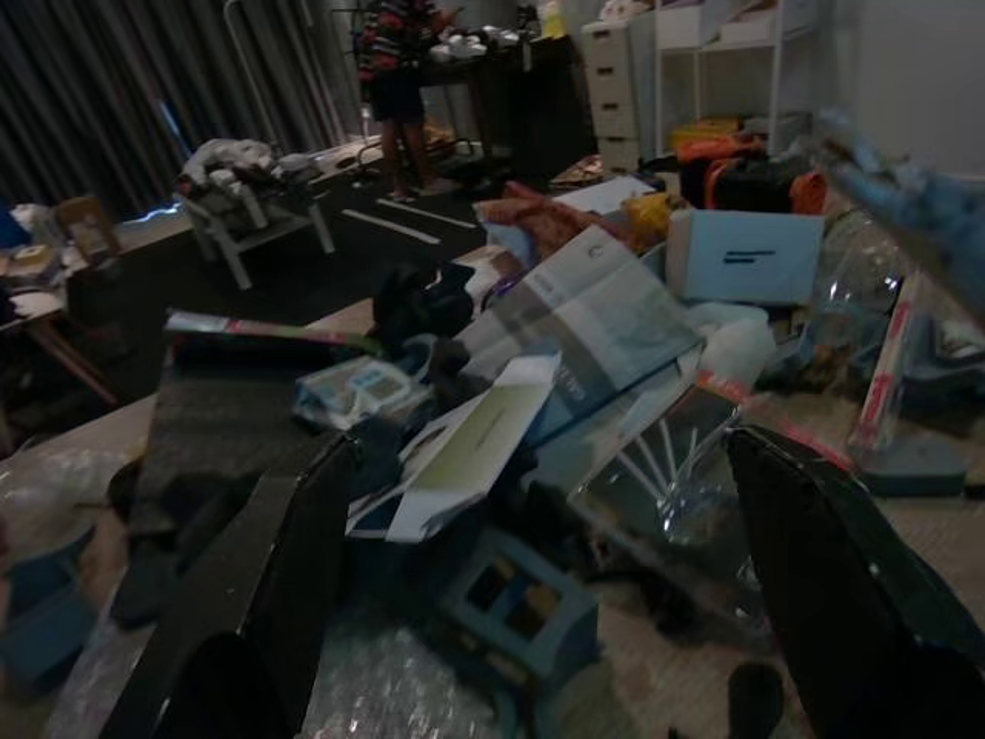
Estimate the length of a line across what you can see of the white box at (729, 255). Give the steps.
Physical span: about 11.4 cm
Opposite edges: (667, 252), (816, 261)
Apparent span = sqrt((816 - 667)^2 + (261 - 252)^2) = 149 px
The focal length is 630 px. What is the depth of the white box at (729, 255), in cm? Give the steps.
Distance from the camera = focal length * physical span / apparent span = 630 * 11.4 / 149 = 48.2 cm
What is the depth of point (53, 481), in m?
0.441
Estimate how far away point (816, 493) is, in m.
0.083
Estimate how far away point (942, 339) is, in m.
0.411
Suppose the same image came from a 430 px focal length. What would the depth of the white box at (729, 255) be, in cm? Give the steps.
Distance from the camera = focal length * physical span / apparent span = 430 * 11.4 / 149 = 32.9 cm
